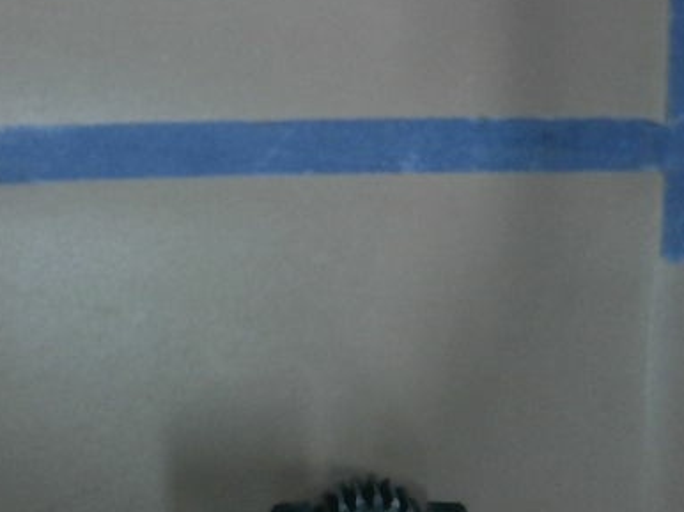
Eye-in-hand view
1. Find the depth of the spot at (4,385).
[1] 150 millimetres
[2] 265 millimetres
1
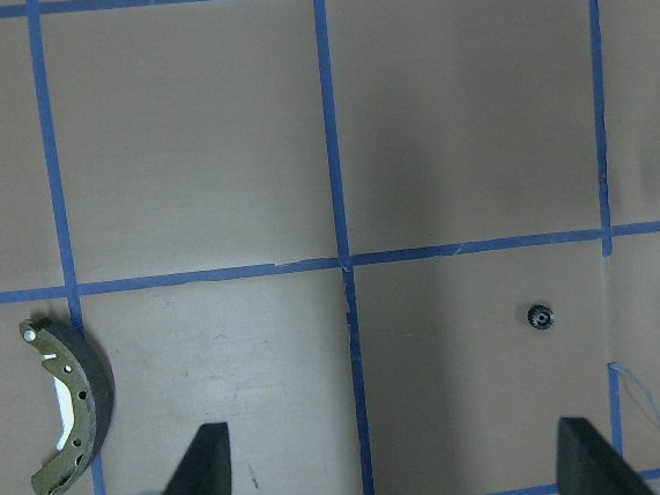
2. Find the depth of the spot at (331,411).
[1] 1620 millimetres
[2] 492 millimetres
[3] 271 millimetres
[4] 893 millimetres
2
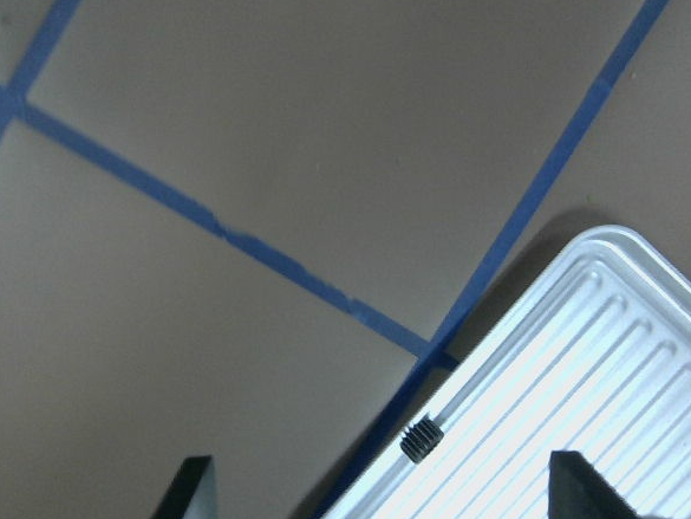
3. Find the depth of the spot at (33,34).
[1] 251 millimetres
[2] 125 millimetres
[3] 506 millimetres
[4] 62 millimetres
1
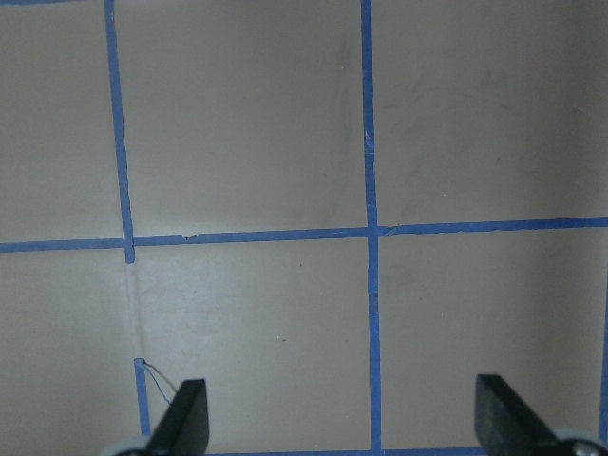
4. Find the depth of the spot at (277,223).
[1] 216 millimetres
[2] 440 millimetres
2
